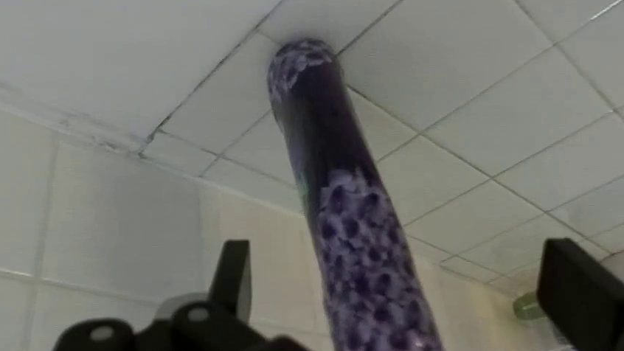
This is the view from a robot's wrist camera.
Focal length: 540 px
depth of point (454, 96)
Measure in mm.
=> It's 405 millimetres away.
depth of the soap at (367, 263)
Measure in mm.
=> It's 246 millimetres away.
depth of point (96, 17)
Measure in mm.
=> It's 307 millimetres away.
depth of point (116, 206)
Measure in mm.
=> It's 365 millimetres away.
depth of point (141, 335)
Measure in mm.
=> It's 114 millimetres away.
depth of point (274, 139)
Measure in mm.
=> It's 413 millimetres away.
